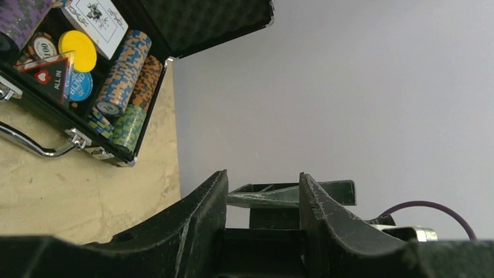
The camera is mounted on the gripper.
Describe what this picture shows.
An open black case holding poker chips and cards sits on a tan surface at the upper left, with dark gripper fingers at the bottom and a plain grey area on the right.
What is the lateral distance, with direction, from the gripper tips to the open chip case at (66,40) (m)? Return JSON. Count right as positive.
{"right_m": -0.239}
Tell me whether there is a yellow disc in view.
Yes, there is a yellow disc in view.
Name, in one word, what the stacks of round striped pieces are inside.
Case
Please tell me the depth of the open chip case at (66,40) as seen from the camera. In m, please. Return JSON.
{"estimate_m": 0.338}
